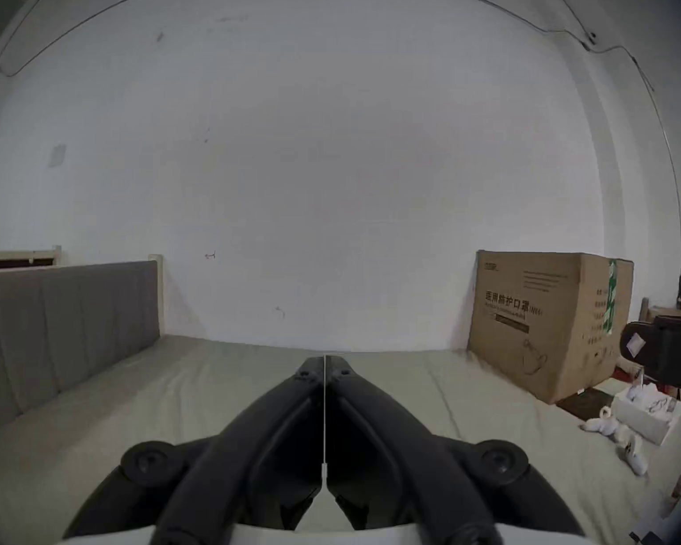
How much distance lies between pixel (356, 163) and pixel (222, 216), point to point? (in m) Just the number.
0.640

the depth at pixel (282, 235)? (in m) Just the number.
1.039

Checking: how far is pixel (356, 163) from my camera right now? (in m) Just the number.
1.038

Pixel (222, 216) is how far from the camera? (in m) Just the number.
1.004

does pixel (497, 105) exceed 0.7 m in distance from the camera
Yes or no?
yes

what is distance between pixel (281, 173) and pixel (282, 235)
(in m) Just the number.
0.275

